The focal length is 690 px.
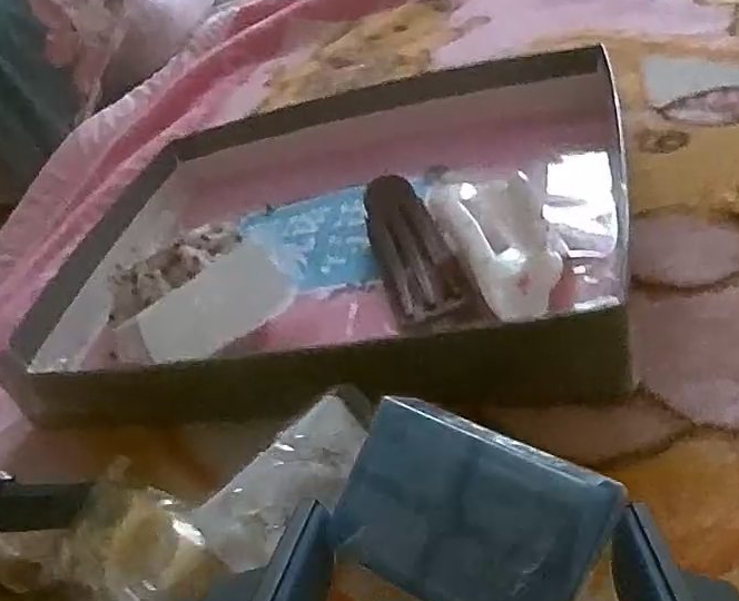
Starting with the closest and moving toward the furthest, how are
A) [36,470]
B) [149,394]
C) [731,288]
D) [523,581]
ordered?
[523,581] → [731,288] → [149,394] → [36,470]

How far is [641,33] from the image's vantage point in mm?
439

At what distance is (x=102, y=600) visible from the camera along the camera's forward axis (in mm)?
211

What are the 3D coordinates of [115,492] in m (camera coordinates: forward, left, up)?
(0.237, 0.097, -0.069)

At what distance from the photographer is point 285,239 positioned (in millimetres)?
363

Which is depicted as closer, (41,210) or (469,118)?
(469,118)

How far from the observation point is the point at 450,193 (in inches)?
11.38

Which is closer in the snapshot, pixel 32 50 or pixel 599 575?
pixel 599 575

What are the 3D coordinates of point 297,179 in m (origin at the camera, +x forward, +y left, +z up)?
(0.419, 0.045, 0.075)

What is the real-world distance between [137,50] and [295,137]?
447mm

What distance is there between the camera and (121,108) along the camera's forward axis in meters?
0.64

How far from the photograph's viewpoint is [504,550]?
10.3cm

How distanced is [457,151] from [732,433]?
233mm

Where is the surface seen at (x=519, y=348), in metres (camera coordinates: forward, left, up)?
(0.210, -0.047, -0.015)

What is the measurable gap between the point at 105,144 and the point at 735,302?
1.846ft

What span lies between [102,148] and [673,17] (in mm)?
505

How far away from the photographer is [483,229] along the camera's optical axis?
263 millimetres

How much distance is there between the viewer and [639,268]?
0.26m

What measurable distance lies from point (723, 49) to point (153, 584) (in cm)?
43.7

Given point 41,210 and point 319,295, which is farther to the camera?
point 41,210

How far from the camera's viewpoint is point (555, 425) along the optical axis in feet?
0.71

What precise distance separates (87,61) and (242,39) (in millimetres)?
167

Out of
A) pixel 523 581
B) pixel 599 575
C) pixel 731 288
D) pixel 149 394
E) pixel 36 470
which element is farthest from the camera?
pixel 36 470
